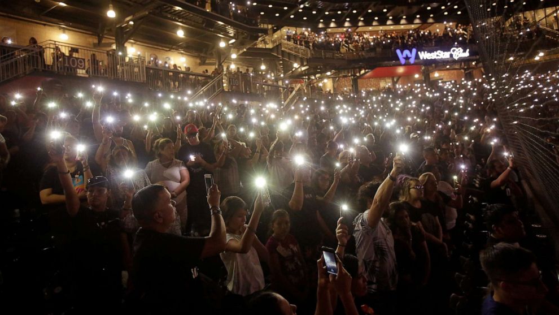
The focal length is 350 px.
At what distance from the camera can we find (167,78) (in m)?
14.8

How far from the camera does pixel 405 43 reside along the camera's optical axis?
2945 cm

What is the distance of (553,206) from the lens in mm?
1702

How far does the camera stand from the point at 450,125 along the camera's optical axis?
12.3m

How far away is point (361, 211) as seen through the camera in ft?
13.8

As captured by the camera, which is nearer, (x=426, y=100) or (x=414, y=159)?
(x=414, y=159)

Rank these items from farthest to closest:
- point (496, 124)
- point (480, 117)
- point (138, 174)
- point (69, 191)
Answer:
point (480, 117) > point (496, 124) > point (138, 174) > point (69, 191)

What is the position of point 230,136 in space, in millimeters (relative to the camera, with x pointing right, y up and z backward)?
(-967, 424, -6848)

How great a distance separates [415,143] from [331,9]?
948 inches

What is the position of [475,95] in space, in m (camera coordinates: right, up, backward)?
(9.36, 2.96, -16.50)

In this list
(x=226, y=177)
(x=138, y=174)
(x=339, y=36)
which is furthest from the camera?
(x=339, y=36)

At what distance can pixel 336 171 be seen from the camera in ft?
15.7

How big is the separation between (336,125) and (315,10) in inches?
748

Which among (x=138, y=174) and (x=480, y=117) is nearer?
(x=138, y=174)

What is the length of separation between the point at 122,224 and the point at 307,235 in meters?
2.10

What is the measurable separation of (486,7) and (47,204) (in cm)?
425

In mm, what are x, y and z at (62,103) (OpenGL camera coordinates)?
(-4457, 1112, -7102)

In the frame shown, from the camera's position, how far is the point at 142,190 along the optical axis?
93.2 inches

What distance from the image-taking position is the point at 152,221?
2.32 metres

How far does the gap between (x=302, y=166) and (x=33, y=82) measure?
10.2 meters

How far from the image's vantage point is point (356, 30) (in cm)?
3670

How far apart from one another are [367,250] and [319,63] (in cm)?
2359

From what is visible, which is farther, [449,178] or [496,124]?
[496,124]
